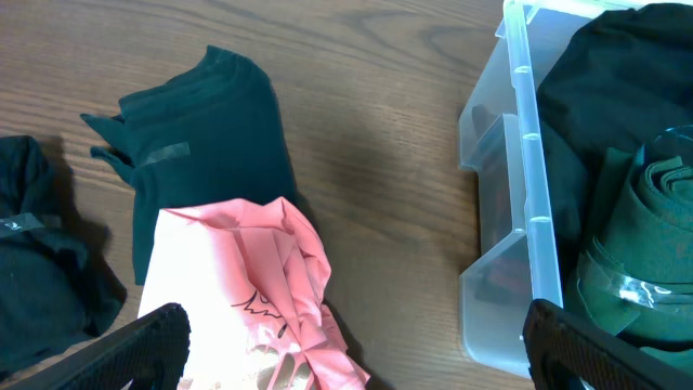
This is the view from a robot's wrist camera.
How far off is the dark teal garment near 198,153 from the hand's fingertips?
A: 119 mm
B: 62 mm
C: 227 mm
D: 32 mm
C
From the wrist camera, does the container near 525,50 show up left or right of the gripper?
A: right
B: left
A
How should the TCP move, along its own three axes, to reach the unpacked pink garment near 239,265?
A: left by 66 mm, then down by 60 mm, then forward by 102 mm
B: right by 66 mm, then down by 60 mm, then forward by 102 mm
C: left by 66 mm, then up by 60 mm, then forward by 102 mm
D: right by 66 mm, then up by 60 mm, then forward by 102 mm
A
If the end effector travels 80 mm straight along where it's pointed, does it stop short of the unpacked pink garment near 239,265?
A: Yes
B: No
A
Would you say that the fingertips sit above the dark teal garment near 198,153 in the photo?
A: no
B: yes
A
